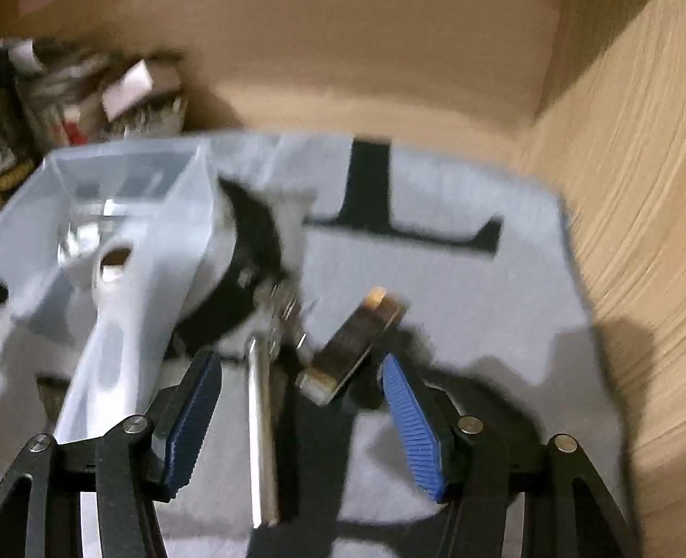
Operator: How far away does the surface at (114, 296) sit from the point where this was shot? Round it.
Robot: 7 in from the camera.
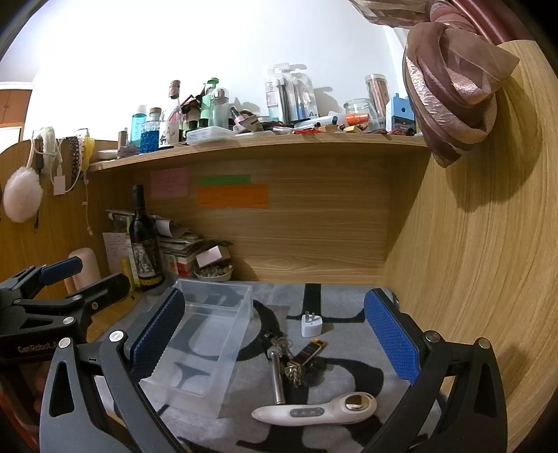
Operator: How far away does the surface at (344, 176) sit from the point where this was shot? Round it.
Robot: 19 in from the camera.
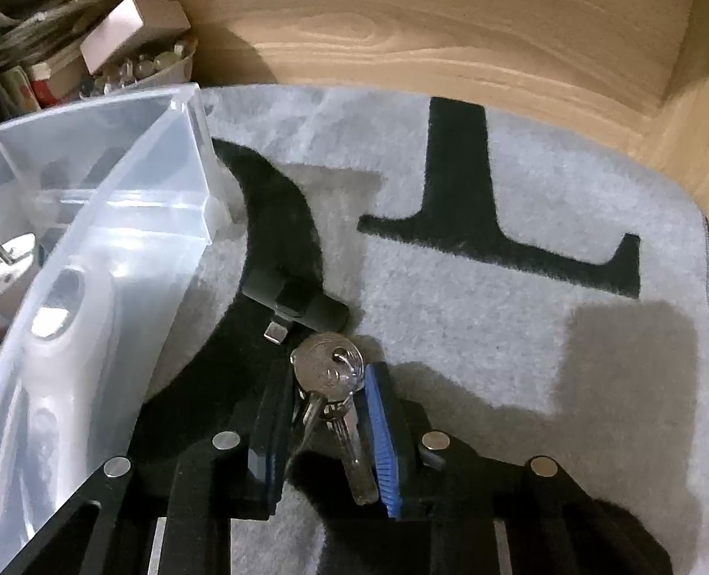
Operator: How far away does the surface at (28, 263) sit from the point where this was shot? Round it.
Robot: 4 in from the camera.
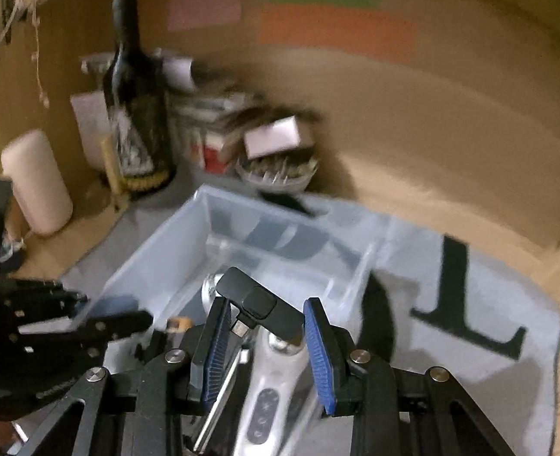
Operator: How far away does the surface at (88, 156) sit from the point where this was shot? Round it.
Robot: 14 in from the camera.
